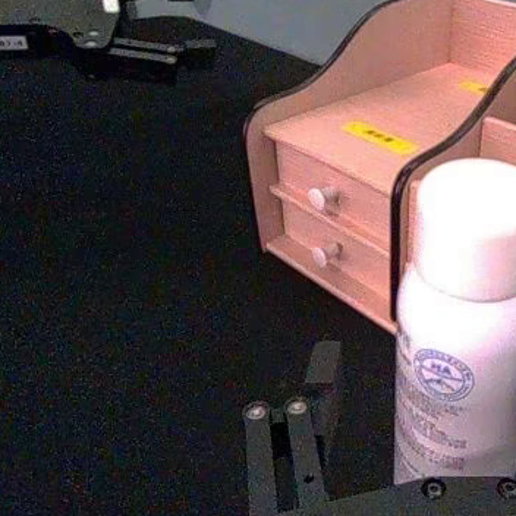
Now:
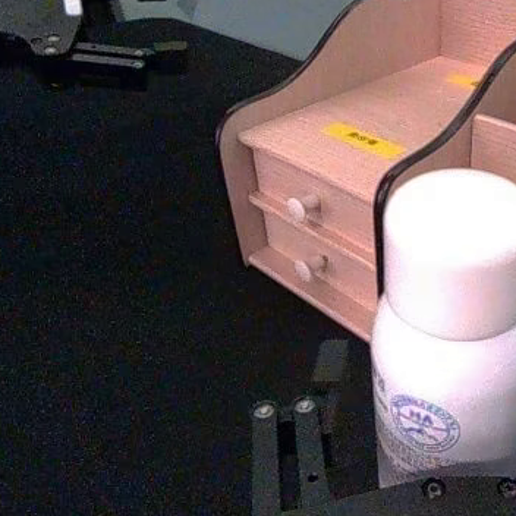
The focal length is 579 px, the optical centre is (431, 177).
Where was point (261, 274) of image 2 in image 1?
[278, 260]
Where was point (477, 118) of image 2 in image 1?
[486, 120]
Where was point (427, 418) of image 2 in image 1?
[446, 369]
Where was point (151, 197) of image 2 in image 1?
[172, 186]
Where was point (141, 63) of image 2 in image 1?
[173, 59]
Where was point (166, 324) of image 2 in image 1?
[190, 302]
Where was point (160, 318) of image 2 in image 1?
[185, 297]
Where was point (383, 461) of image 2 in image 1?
[402, 413]
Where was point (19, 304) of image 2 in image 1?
[52, 280]
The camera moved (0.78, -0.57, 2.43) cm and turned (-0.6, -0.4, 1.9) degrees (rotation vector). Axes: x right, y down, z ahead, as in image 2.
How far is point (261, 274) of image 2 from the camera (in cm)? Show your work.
Match in image 1: (278, 260)
Lens distortion: small
Without the rotation = (278, 260) rotated by (0.6, 0.4, -1.9) degrees = (285, 259)
Parallax in x = 285 − 261 = 24 px
Pixels from centre = 285 − 431 = -146 px
Depth = (focal length × move right − pixels from centre × move ahead) / parallax = (579 × 0.78 − (-146) × 2.43) / 24 = (451.62 − (-354.78)) / 24 = 806.4 / 24 = 33.6 cm
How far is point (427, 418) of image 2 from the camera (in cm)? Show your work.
Match in image 1: (446, 369)
Lens distortion: small
Without the rotation = (446, 369) rotated by (0.6, 0.4, -1.9) degrees = (456, 362)
Parallax in y = 362 − 418 = -56 px
Pixels from centre = 362 − 177 = 185 px
Depth = (focal length × move down − pixels from centre × move ahead) / parallax = (579 × (-0.57) − 185 × 2.43) / (-56) = (-330.03 − 449.55) / (-56) = -779.58 / (-56) = 13.9 cm
